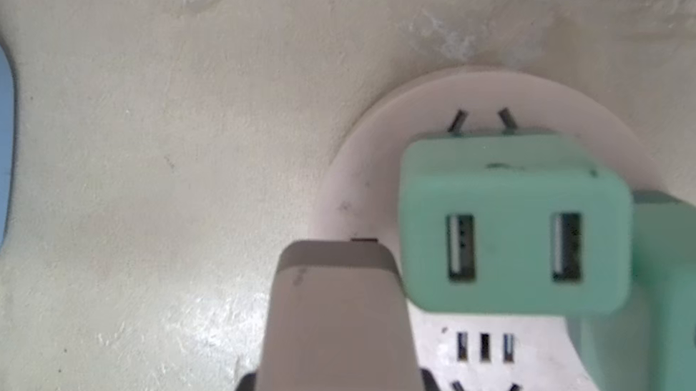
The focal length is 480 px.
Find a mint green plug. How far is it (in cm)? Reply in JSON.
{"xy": [515, 214], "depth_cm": 8.6}
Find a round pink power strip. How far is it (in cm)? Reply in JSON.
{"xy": [506, 365], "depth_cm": 13.7}
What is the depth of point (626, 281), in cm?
8.5
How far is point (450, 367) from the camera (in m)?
0.14
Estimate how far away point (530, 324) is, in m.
0.13
